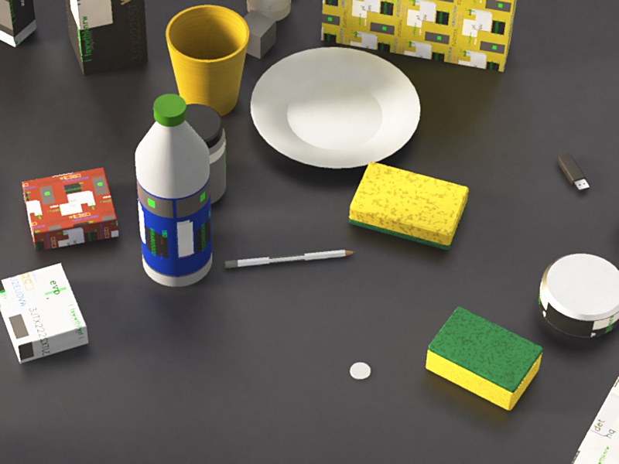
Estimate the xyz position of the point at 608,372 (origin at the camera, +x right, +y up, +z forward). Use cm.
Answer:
(28.9, -13.6, 171.8)

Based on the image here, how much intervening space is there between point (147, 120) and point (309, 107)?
0.581 ft

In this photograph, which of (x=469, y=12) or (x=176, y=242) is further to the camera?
(x=469, y=12)

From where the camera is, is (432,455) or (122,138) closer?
(432,455)

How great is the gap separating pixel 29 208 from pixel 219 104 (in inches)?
9.66

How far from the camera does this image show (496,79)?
1978mm

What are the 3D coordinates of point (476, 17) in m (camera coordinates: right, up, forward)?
(0.182, 0.234, 1.934)

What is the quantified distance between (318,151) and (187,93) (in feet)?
0.505

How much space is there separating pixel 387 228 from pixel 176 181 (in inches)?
10.40

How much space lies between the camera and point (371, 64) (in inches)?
77.47

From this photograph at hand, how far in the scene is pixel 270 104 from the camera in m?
1.928

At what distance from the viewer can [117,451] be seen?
1.645 metres

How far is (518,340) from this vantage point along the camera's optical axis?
1.696 meters

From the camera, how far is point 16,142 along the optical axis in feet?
6.224

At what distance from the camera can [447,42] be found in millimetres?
1971

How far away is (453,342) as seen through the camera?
169.3cm
